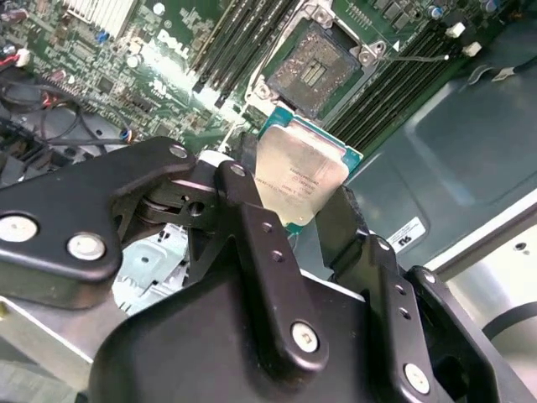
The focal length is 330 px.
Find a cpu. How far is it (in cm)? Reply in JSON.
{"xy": [301, 172], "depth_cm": 14.6}
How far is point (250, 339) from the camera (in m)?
0.06
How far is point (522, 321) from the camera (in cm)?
30.1
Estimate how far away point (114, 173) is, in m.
0.08
